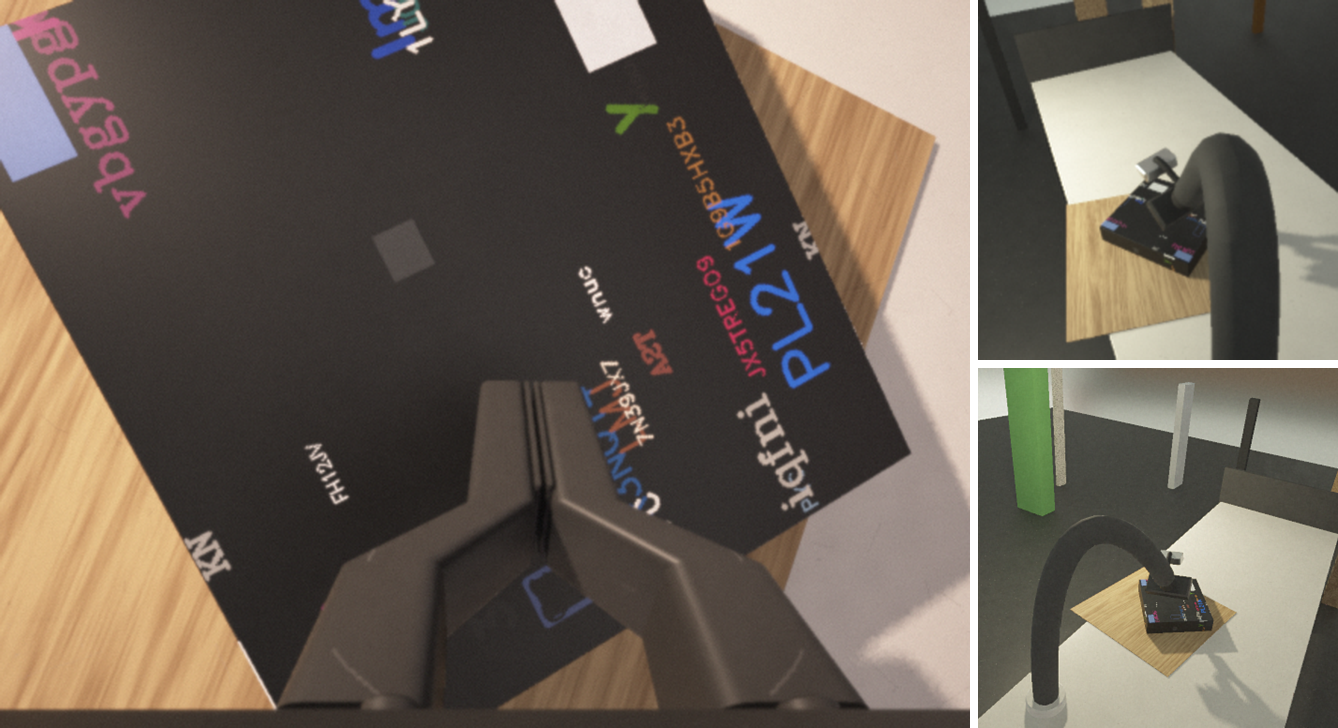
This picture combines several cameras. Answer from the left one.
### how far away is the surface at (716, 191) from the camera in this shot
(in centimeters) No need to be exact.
It's 16 centimeters away.

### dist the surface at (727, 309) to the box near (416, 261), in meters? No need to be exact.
Approximately 0.09 meters.

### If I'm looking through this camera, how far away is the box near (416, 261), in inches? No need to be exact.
6 inches from the camera.

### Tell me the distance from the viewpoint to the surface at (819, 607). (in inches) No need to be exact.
Estimated at 8 inches.

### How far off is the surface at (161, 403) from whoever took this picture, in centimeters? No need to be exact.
Around 13 centimeters.

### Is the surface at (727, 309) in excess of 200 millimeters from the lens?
no

